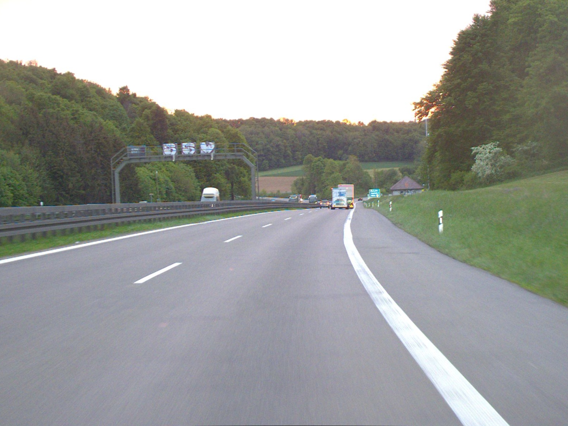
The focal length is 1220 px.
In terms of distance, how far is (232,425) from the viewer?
8.19 m

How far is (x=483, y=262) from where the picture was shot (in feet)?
86.8

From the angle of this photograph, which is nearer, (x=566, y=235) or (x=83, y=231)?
(x=566, y=235)

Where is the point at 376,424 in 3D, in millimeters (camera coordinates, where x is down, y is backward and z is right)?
(1425, -8264, 631)

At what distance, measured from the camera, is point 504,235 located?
31122mm

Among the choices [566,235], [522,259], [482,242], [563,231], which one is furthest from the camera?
[482,242]

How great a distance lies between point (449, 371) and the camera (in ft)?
35.4

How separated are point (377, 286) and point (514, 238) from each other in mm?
8118

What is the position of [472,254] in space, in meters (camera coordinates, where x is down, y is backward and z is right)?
(1.00, -29.30, 4.54)

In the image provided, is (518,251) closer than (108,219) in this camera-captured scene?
Yes

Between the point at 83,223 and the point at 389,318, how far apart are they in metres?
25.0

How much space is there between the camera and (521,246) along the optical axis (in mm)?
26141

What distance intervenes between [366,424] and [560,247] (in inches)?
676

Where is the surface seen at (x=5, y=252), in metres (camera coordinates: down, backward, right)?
(0.93, -29.02, -6.62)

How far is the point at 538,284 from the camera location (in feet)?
67.0

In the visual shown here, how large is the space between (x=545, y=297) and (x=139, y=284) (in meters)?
6.78

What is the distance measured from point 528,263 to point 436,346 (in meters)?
11.4

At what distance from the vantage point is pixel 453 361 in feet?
37.4

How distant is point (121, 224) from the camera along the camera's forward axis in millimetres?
47517

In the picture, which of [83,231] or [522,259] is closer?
[522,259]

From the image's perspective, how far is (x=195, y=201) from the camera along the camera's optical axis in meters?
66.8

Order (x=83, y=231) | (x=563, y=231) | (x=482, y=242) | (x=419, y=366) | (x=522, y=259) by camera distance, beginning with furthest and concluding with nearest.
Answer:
(x=83, y=231) → (x=482, y=242) → (x=563, y=231) → (x=522, y=259) → (x=419, y=366)

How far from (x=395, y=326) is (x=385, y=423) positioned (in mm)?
6166
